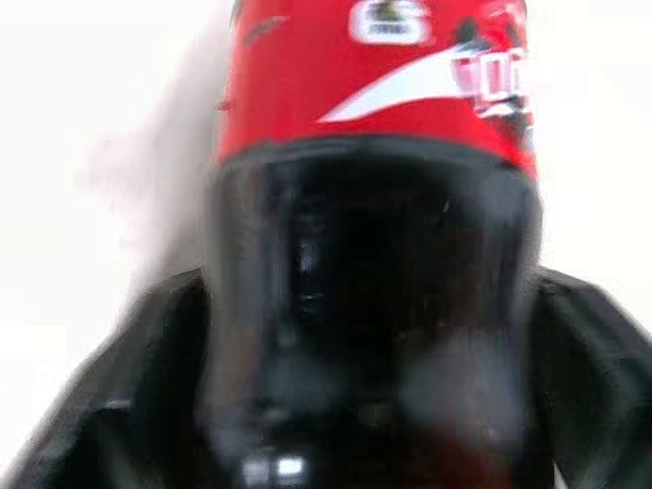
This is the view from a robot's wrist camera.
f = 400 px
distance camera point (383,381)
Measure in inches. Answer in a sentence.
Along the camera's viewing axis, point (383,381) is 2.4 in out.
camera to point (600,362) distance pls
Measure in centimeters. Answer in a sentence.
Along the camera's viewing axis, point (600,362) is 6.0 cm out.
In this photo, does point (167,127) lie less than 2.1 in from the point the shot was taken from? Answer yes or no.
no
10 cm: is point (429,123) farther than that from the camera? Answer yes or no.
no
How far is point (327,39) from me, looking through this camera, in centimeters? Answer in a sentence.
Seen from the camera, point (327,39) lies at a depth of 6.5 cm.
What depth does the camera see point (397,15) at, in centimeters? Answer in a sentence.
Relative to the camera, point (397,15) sits at a depth of 6.5 cm.
